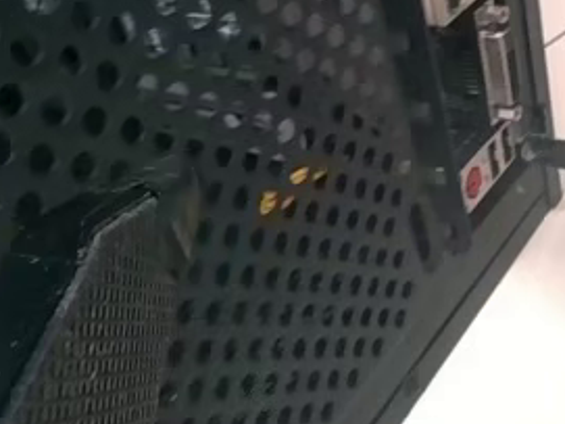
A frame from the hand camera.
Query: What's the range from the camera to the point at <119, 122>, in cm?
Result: About 13.6 centimeters from the camera.
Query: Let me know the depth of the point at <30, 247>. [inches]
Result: I'd estimate 3.1 inches.
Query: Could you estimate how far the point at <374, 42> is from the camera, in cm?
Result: The camera is 18.2 centimeters from the point at <374, 42>.
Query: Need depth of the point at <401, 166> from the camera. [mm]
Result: Maybe 205 millimeters.
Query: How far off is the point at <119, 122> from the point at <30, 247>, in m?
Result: approx 0.060 meters
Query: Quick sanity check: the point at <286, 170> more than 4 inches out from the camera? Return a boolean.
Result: true
